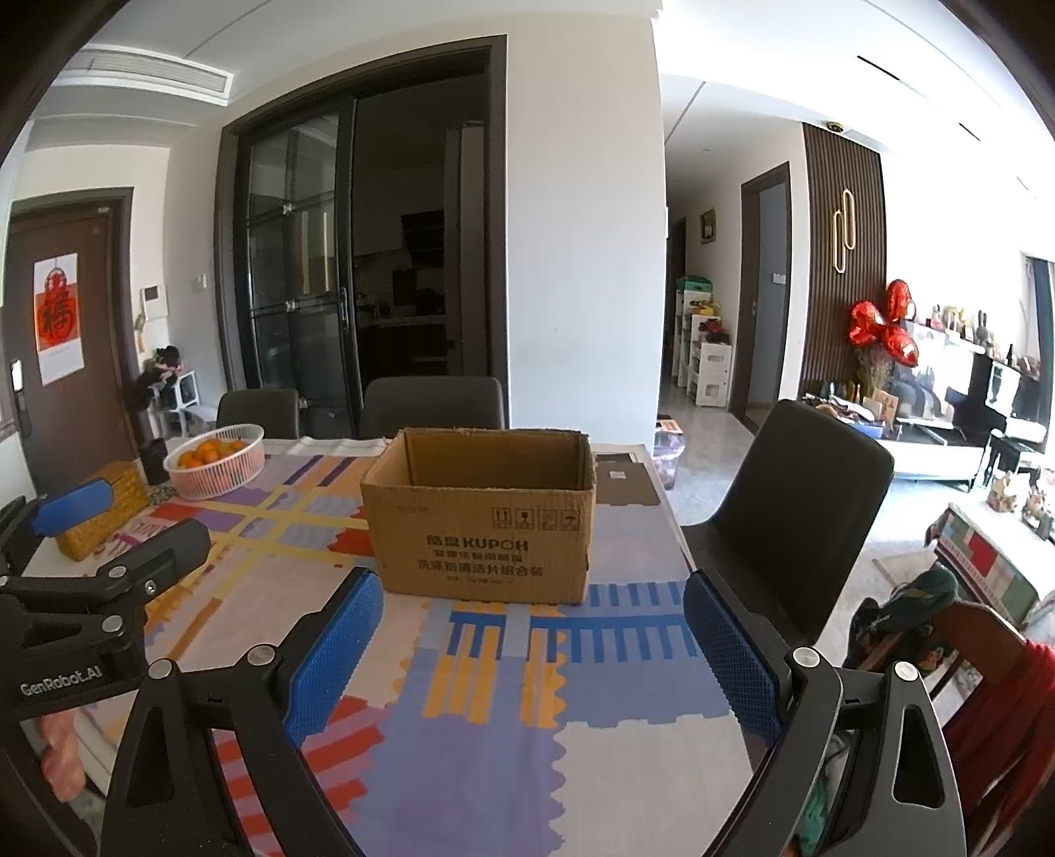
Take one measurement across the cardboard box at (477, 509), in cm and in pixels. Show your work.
Real size ≈ 20.4 cm
Opposite edges: (475, 599), (480, 430)
Size in the image = √((480 - 475)² + (599 - 430)²) = 169 px
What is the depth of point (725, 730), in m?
0.27
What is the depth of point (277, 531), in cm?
54.0
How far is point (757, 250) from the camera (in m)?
2.84
